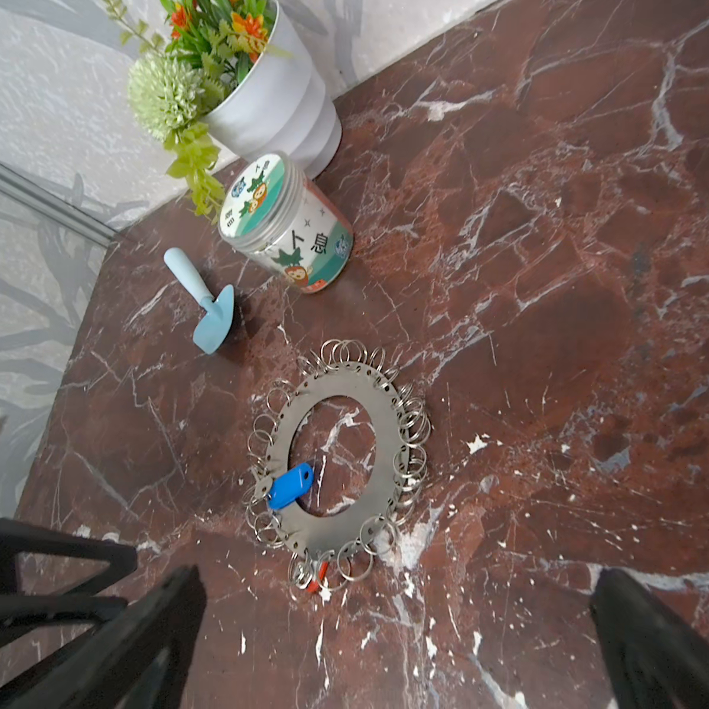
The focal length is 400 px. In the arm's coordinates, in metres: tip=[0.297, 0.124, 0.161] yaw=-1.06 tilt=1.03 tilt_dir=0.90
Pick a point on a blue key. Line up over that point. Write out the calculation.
Blue key: pixel (295, 483)
Where the gripper would land: (542, 569)
Offset right in the image ≈ -0.176 m
Offset up in the image ≈ 0.056 m
Image right, in the arm's axes = (cos(yaw), sin(yaw)) = (cos(-1.06), sin(-1.06)) = (0.489, -0.872)
Image up, in the arm's axes = (-sin(yaw), cos(yaw)) = (0.872, 0.489)
Move = offset right · image right + offset up · image up = -0.176 · (0.489, -0.872) + 0.056 · (0.872, 0.489) = (-0.037, 0.181) m
Target = tip + move = (0.297, 0.124) + (-0.037, 0.181) = (0.260, 0.305) m
Distance to move = √((-0.037)² + 0.181²) = 0.185 m
Lined up before the move (within 0.02 m)? 0.185 ≥ 0.02, so no
